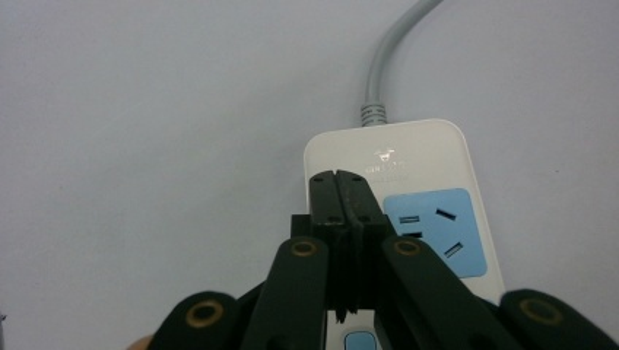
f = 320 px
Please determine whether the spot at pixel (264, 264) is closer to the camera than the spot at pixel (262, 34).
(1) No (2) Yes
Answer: (2)
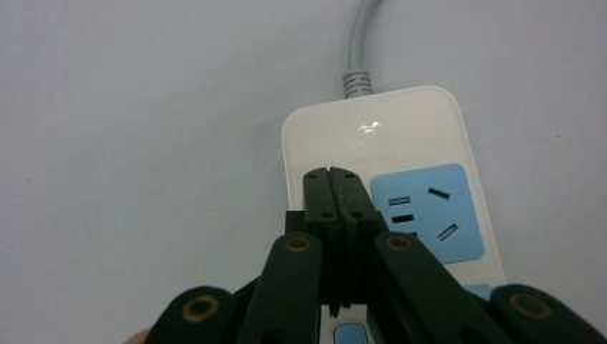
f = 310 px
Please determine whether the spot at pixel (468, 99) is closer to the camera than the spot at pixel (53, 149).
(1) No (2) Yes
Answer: (2)
